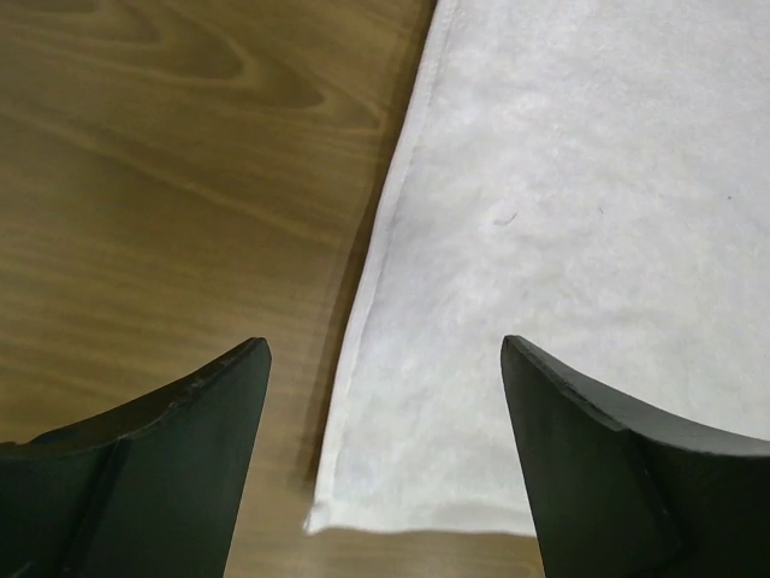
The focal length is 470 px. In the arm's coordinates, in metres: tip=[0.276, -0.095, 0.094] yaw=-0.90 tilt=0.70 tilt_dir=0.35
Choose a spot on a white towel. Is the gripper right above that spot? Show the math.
White towel: pixel (575, 201)
Where the gripper would land: (336, 284)
Gap right in the picture: about 0.127 m
Gap up in the picture: about 0.038 m
Picture right, in the arm's axes = (cos(yaw), sin(yaw)) = (cos(-0.90), sin(-0.90)) = (0.622, -0.783)
Picture up, in the arm's axes = (-sin(yaw), cos(yaw)) = (0.783, 0.622)
Move = gap right * picture right + gap up * picture up = 0.127 * (0.622, -0.783) + 0.038 * (0.783, 0.622) = (0.109, -0.076) m
Target = tip + move = (0.276, -0.095) + (0.109, -0.076) = (0.385, -0.171) m
Distance to move = sqrt(0.109^2 + (-0.076)^2) = 0.133 m
Lined up (within 0.02 m)? 0.133 >= 0.02, so no
